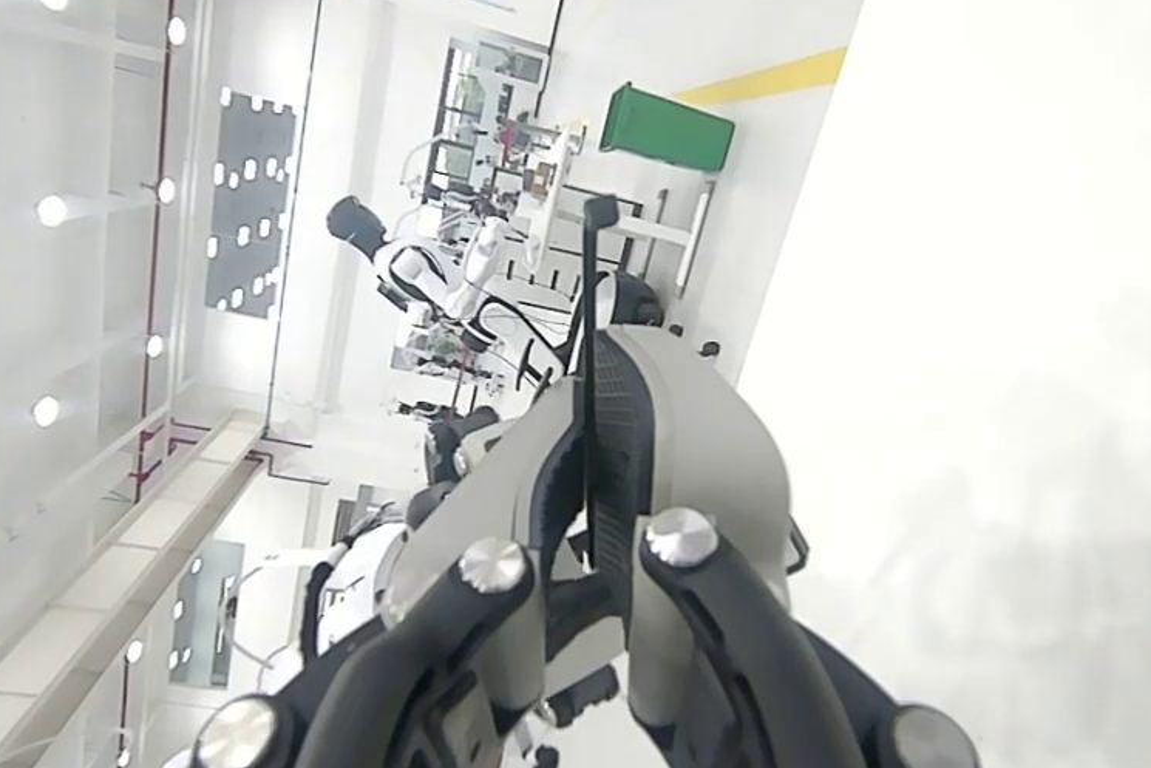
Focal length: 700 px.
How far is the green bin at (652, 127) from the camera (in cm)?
263.3
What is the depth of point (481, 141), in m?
6.11
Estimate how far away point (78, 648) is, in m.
4.95
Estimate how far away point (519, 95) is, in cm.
609.9
